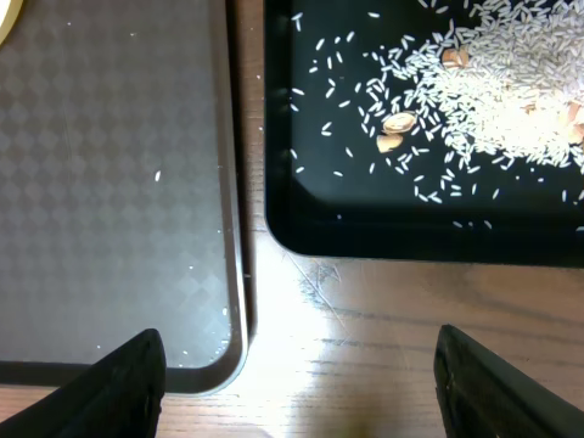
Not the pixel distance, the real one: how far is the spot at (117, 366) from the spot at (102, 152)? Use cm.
Around 22.1 cm.
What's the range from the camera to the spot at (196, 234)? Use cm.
Looks like 26.9 cm.
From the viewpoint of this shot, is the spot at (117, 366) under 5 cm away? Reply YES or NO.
NO
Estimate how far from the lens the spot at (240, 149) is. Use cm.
I'd say 25.5 cm.
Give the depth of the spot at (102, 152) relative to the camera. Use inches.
Its depth is about 10.3 in.
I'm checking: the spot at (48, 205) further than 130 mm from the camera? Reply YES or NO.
YES
